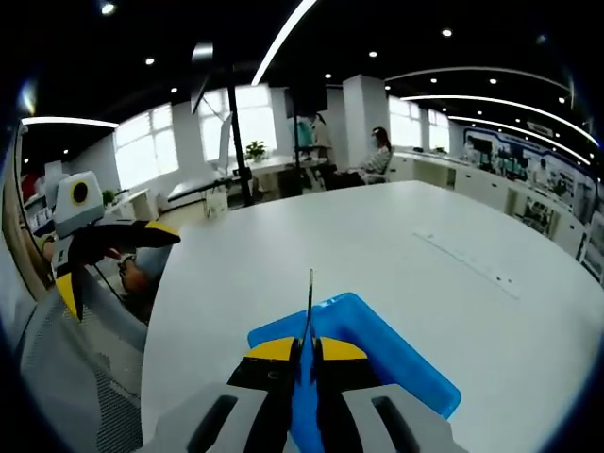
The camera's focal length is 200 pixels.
Estimate the distance from the camera to the surface at [366, 154]. Give it in inches. Digits only.
Answer: 133.9
Distance, the surface at [423, 334] to the surface at [365, 233]? Give it in inches. Digits only.
Answer: 11.1
Judging from the image, how far is the surface at [200, 227] from the surface at [366, 154]? Give it in inches. Digits only.
Answer: 141.6
Farther one, the surface at [423, 334] or the surface at [365, 233]?
Answer: surface at [365, 233]
Estimate how far from the lens the surface at [253, 340] is. Give it in inches. Digits only.
Answer: 6.4
Which object, the surface at [401, 96] or the surface at [217, 275], has more distance to the camera?
Answer: surface at [401, 96]
